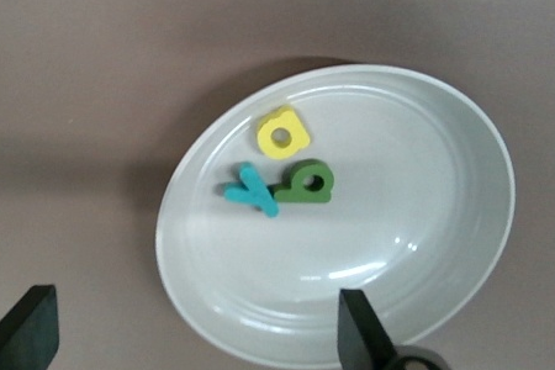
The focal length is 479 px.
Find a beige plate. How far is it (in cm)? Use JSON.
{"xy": [404, 236], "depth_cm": 28.7}
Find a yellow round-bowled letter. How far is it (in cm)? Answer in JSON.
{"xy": [280, 133], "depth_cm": 25.1}
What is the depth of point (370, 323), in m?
0.124
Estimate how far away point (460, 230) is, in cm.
28.1
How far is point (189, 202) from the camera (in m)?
0.253
